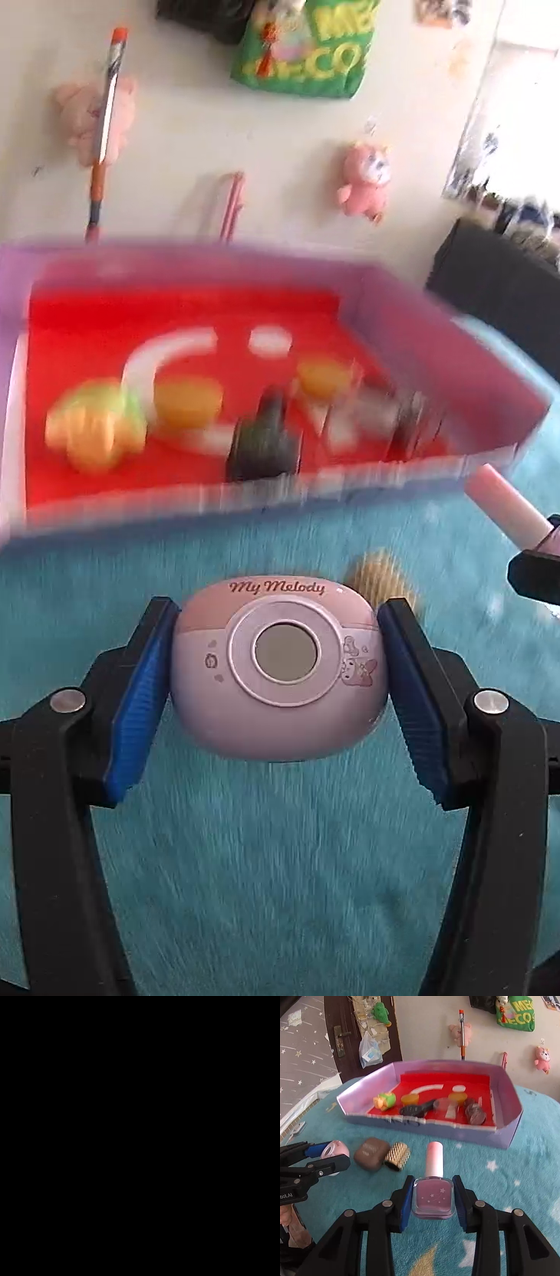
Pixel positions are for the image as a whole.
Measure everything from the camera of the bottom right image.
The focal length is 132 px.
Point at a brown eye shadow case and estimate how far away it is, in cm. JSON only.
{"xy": [371, 1155], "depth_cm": 16.0}
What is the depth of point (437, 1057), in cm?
110.6
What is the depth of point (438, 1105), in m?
0.193
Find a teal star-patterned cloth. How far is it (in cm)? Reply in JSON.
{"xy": [529, 1179], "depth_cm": 13.1}
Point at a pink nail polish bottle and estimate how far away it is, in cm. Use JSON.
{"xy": [432, 1187], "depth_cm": 10.3}
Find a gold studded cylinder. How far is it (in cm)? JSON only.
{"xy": [398, 1156], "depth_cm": 15.1}
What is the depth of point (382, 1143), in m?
0.174
